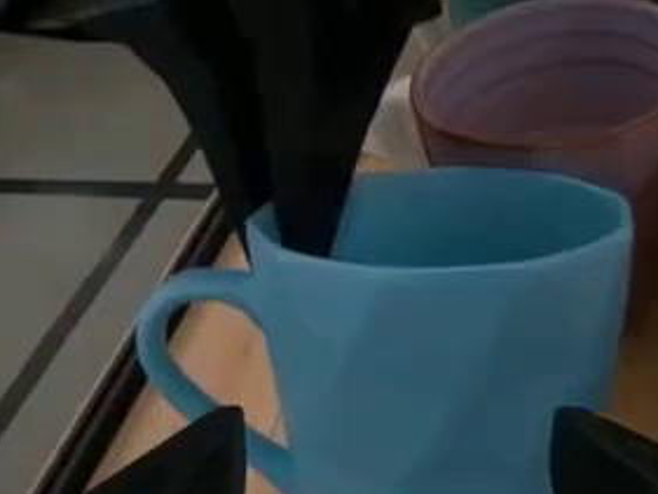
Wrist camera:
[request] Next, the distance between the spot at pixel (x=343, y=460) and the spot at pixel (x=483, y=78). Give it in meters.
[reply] 0.139 m
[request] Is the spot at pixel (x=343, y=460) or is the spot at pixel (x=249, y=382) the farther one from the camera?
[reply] The spot at pixel (x=249, y=382)
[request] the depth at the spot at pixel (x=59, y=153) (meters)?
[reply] 2.585 m
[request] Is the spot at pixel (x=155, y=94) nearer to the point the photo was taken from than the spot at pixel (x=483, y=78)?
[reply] No
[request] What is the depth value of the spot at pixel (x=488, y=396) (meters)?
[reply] 0.150 m
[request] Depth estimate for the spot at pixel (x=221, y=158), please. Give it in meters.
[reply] 0.189 m
